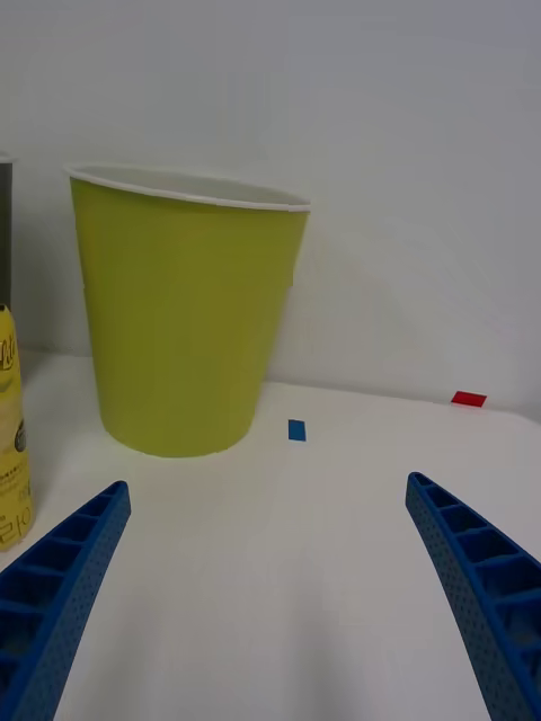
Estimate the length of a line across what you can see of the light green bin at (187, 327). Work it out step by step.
True size ≈ 29.0 cm
Opposite edges: (153, 454), (190, 175)
Apparent size = √((190 - 153)² + (454 - 175)²) = 281 px
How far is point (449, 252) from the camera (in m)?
0.51
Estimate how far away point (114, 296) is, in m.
0.34
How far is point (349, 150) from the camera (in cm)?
45.6
